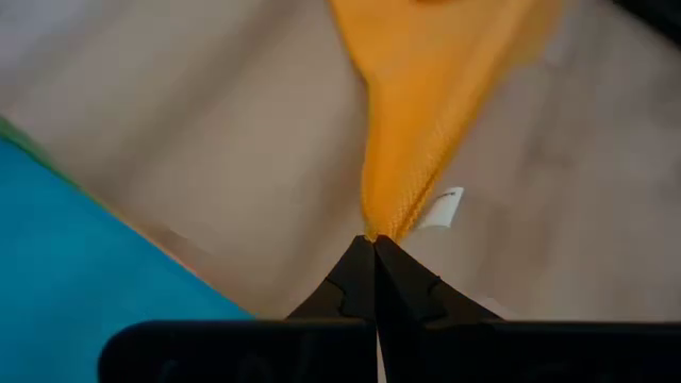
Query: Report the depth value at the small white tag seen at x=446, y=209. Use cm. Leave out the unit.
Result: 26.4
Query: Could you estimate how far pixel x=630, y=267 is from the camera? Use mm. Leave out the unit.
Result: 296
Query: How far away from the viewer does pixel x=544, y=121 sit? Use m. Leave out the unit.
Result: 0.319
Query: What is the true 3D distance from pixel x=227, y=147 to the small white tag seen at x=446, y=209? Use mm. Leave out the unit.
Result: 167
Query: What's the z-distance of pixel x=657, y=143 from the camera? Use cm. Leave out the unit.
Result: 35.1
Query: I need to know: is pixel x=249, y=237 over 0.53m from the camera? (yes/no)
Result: no
